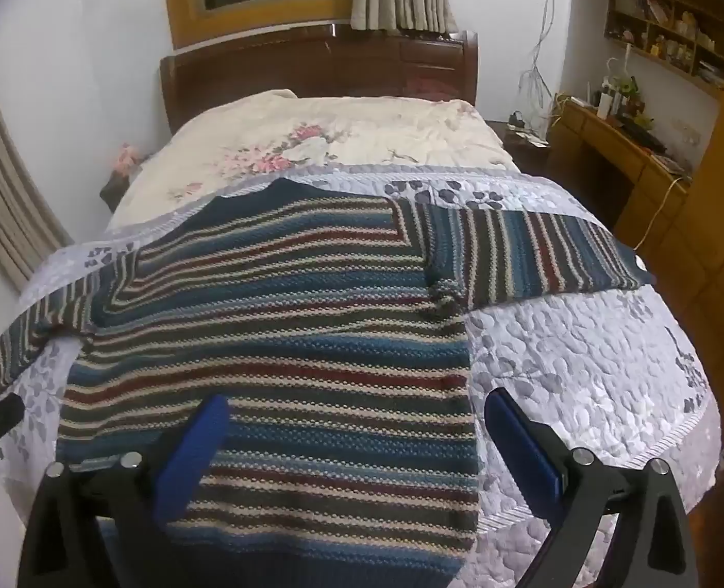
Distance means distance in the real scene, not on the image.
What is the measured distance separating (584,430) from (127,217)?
4.375ft

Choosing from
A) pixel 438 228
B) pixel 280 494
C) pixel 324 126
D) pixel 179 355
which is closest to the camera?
pixel 280 494

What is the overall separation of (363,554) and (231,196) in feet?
1.60

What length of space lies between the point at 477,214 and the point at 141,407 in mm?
494

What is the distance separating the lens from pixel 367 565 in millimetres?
189

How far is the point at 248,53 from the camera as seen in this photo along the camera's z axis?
1.25 metres

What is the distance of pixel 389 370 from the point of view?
0.30 m

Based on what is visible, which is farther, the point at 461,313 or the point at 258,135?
the point at 258,135

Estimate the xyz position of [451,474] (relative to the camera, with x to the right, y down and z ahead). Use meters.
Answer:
(0.081, 0.162, 0.243)

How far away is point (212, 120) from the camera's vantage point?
3.975 feet

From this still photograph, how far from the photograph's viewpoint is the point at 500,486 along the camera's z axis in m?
0.24

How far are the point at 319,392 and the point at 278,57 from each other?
5.748 feet

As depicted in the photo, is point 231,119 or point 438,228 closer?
point 438,228

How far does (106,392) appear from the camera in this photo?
271mm

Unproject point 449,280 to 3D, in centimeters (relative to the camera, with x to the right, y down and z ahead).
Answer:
(9.7, -1.5, 34.5)

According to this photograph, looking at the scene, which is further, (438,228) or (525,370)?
(438,228)

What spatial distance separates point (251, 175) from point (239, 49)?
1000 mm

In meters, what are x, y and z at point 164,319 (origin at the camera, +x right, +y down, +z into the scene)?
(-0.239, 0.030, 0.327)

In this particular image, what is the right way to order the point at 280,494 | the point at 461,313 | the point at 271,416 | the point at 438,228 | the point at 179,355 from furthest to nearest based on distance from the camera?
1. the point at 438,228
2. the point at 461,313
3. the point at 179,355
4. the point at 271,416
5. the point at 280,494

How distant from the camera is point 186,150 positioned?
3.632 feet

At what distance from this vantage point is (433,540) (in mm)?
208

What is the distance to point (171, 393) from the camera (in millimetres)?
263

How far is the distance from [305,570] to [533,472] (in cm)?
22.8
